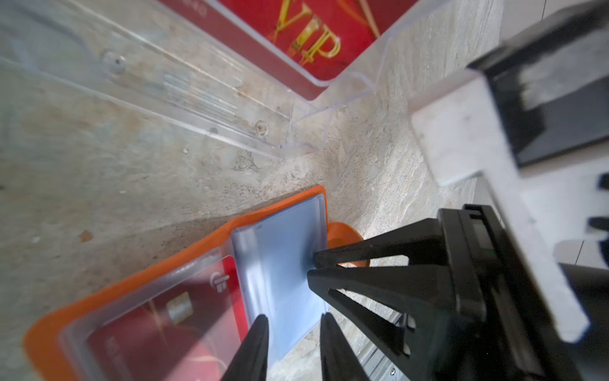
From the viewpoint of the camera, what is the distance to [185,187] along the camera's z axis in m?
0.10

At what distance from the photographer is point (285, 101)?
0.12 metres

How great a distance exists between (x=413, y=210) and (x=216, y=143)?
26.3 cm

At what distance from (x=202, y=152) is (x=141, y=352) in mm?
81

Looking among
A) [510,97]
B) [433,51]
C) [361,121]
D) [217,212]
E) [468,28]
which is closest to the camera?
[510,97]

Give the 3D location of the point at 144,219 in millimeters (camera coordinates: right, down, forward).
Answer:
(-63, 6, 89)

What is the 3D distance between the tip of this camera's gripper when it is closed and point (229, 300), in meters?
0.04

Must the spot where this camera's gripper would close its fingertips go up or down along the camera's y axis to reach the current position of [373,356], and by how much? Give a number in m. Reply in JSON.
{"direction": "down", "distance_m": 0.129}

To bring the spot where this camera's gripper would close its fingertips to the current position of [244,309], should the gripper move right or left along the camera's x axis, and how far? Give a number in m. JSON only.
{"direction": "left", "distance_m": 0.026}

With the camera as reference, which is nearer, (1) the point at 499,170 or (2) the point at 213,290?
(1) the point at 499,170

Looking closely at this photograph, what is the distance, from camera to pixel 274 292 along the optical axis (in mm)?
131

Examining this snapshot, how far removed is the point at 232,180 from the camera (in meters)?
0.11

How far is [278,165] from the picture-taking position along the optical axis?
128 mm

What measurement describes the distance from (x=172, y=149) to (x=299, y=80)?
61mm

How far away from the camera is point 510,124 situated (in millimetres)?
62

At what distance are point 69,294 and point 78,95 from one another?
67 millimetres

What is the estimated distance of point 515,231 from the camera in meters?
0.07

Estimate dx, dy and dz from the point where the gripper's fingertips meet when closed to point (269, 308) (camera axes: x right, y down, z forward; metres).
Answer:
(-0.014, 0.009, 0.036)

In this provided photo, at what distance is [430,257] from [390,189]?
0.12 m

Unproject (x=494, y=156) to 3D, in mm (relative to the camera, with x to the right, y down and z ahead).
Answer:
(63, -13, 66)

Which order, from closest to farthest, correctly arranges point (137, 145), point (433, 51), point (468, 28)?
1. point (137, 145)
2. point (433, 51)
3. point (468, 28)

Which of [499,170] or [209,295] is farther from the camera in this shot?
[209,295]

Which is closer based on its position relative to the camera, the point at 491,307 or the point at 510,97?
the point at 510,97

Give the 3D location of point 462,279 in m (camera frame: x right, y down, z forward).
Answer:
(0.073, 0.031, 0.091)

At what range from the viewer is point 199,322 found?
9.9 cm

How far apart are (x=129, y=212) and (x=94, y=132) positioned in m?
0.03

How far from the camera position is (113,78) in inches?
3.00
